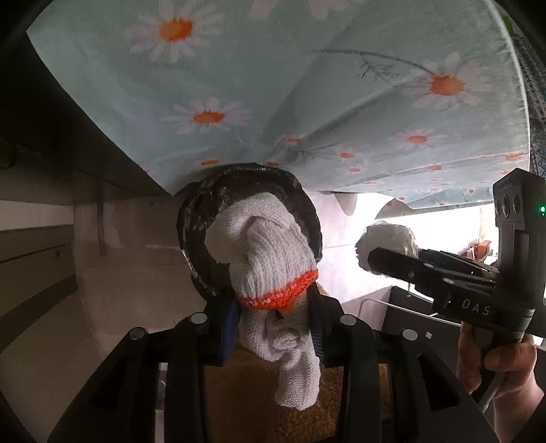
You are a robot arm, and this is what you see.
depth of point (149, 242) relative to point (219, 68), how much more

It's 62.8 centimeters farther away.

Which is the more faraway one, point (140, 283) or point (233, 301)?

The more distant is point (140, 283).

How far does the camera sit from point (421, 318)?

Roughly 85.6 centimeters.

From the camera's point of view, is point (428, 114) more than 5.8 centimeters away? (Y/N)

Y

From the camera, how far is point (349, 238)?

Around 105.6 centimeters.

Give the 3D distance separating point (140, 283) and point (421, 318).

approx 135.9 centimeters

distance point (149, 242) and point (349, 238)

About 93.8 centimeters, straight-line.

